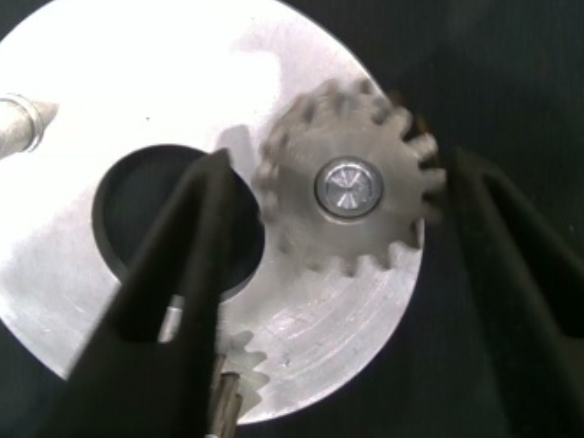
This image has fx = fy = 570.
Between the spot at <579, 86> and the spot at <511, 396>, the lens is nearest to the spot at <511, 396>.
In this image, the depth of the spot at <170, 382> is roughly 2.9 in.
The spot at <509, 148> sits 5.9 in from the camera.
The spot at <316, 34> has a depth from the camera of 5.4 in.
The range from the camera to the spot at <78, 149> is 6.1 in.
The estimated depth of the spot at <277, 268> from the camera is 6.4 in.
